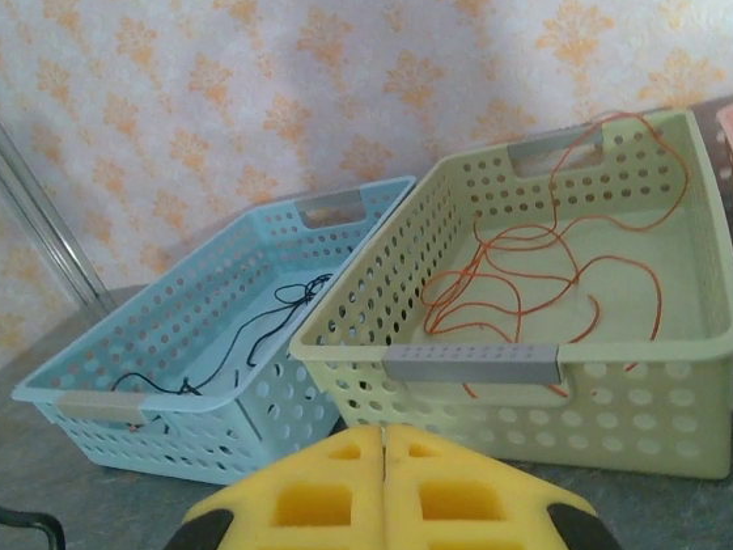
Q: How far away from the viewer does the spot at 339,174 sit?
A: The depth is 54.5 cm.
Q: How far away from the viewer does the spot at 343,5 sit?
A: The depth is 45.1 cm.
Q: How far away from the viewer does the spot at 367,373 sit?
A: The depth is 26.2 cm.
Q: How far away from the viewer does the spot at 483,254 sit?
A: The depth is 45.4 cm.
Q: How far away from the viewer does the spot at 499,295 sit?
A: The depth is 39.2 cm.
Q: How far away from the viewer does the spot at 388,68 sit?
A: The depth is 46.6 cm.
